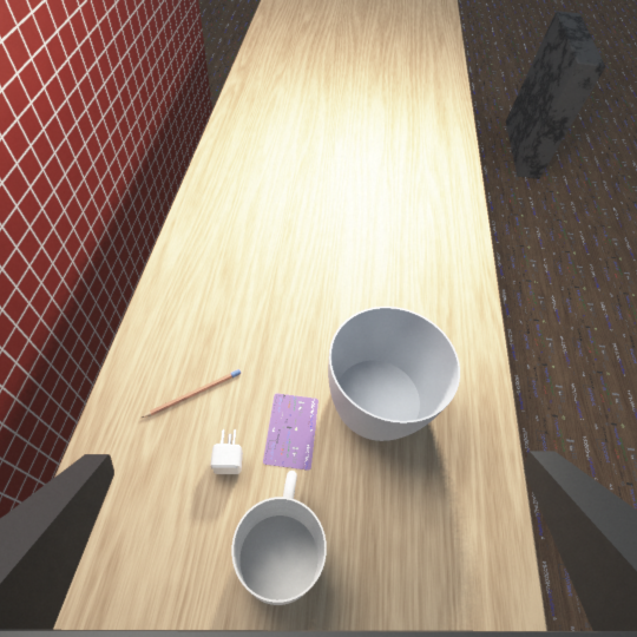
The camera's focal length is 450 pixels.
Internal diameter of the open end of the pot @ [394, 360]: 5.2 in
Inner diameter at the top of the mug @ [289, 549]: 3.0 in
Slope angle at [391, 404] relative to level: 0 deg
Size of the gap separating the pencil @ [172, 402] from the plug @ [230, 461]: 2.5 in
